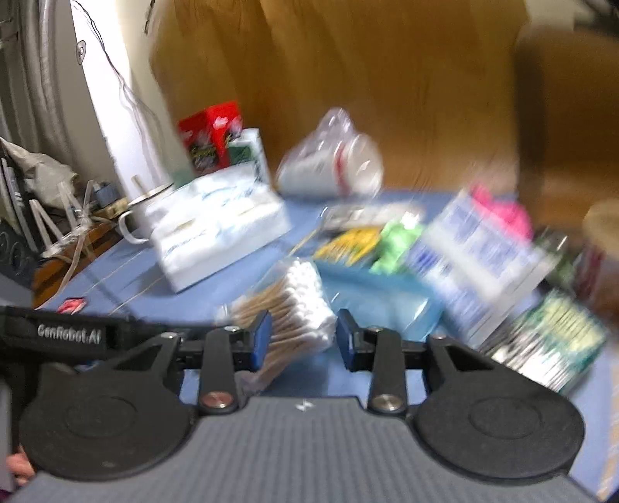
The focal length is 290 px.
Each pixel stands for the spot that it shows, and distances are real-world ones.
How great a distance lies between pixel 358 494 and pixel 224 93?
2.056ft

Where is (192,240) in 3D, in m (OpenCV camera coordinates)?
(-0.122, -0.010, 0.302)

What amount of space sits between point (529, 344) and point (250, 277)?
252mm

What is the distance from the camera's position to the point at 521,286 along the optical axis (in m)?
0.13

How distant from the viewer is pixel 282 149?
528 mm

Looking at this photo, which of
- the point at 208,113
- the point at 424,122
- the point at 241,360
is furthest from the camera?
the point at 208,113

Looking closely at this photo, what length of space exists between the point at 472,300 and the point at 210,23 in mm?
630

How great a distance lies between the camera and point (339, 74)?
1.287ft

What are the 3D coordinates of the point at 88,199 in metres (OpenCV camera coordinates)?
(-0.655, -0.154, 0.691)

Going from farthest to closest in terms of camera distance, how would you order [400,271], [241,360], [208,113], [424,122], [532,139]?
[208,113] > [424,122] > [532,139] > [400,271] > [241,360]

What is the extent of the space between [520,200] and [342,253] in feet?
0.78

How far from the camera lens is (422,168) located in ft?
1.30

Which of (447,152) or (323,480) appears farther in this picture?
(447,152)

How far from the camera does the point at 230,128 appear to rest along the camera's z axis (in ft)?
1.54

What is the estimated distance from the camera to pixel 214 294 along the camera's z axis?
28.1 cm

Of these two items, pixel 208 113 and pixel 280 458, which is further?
pixel 208 113

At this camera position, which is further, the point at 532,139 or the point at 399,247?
the point at 532,139

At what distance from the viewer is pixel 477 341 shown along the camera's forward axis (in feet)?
0.45

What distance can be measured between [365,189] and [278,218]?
130mm

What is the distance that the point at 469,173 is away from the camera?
354 mm

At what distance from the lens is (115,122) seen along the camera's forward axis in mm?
622

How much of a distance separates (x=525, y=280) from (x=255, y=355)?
0.487ft

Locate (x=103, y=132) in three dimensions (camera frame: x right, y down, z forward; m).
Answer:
(-0.542, -0.318, 0.598)
